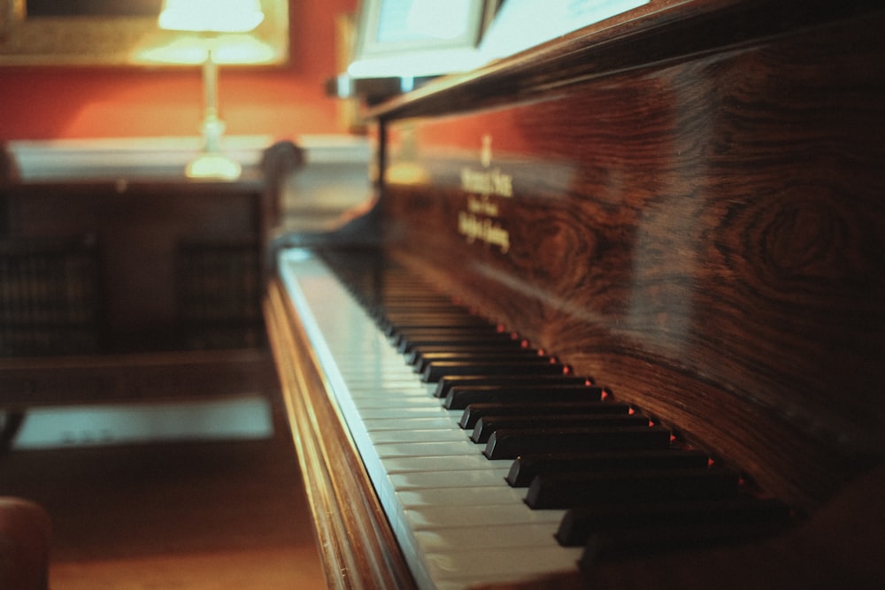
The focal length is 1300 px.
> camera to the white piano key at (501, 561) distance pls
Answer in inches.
19.9 in
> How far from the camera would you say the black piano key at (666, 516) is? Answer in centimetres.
52.4 cm
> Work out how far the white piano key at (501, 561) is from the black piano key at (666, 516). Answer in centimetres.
7.1 cm
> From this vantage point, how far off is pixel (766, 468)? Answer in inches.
21.4 in
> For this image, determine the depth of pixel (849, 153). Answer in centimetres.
51.8 cm
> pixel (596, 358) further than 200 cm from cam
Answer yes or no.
No
